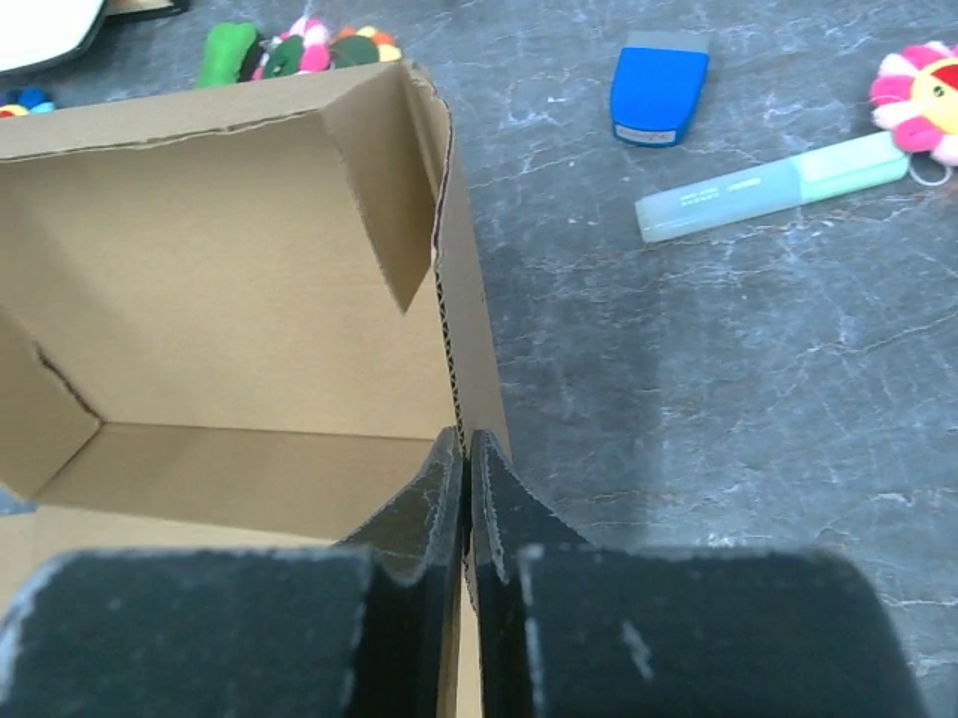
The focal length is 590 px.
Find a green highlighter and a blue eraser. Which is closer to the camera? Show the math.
Green highlighter: pixel (862, 163), depth ≈ 25.5 cm
Blue eraser: pixel (663, 66), depth ≈ 28.6 cm
Comparison: 25.5 < 28.6
Closer: green highlighter
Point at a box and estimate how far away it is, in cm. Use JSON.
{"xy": [247, 335], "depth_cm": 27.5}
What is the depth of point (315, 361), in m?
0.276
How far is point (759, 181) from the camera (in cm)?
26.9
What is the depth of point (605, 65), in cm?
31.9
